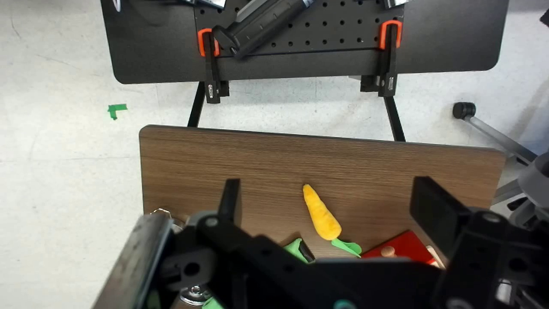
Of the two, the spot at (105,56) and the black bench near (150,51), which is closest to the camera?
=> The black bench near (150,51)
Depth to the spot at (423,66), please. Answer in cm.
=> 50.1 cm
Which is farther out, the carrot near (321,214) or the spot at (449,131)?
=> The spot at (449,131)
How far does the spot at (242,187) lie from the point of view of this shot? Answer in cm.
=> 56.5 cm
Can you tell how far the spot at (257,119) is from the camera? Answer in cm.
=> 127.2 cm
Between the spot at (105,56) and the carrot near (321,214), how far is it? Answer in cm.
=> 116.3 cm
